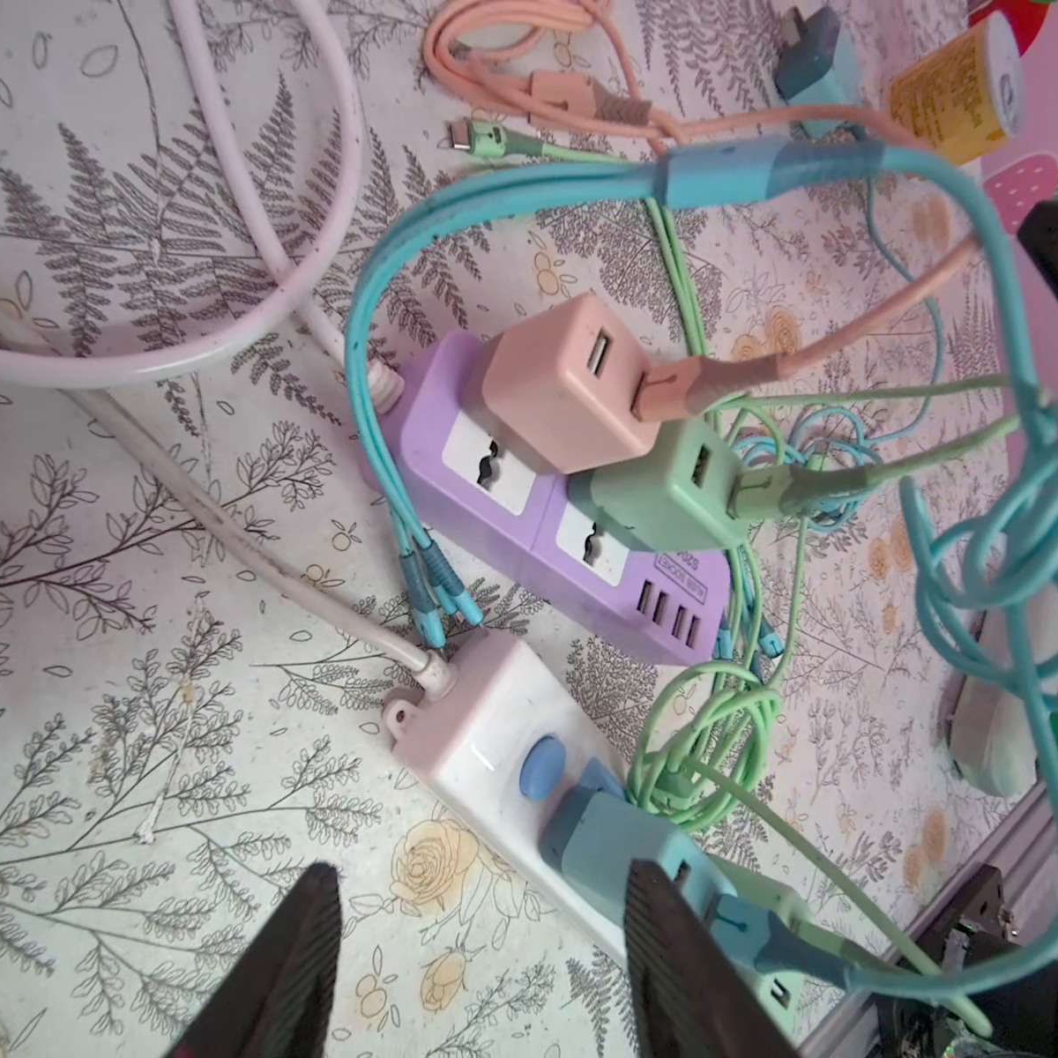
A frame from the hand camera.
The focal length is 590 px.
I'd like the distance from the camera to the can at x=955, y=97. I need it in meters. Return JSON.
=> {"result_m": 0.399}
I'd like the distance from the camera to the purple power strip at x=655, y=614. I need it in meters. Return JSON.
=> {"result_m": 0.235}
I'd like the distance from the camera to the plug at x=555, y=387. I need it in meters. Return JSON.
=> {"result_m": 0.148}
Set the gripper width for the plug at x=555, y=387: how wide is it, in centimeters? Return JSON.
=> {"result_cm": 4.8}
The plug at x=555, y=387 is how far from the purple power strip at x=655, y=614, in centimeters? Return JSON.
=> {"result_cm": 11.8}
